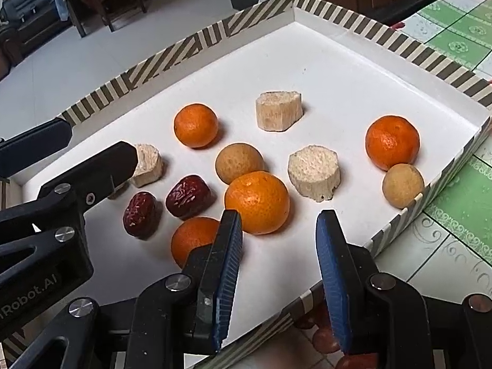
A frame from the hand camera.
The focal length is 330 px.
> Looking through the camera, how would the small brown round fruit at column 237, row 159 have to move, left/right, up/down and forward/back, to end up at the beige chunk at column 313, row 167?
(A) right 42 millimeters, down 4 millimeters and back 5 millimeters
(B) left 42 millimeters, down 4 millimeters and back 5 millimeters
A
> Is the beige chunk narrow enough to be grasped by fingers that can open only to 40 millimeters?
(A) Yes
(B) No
A
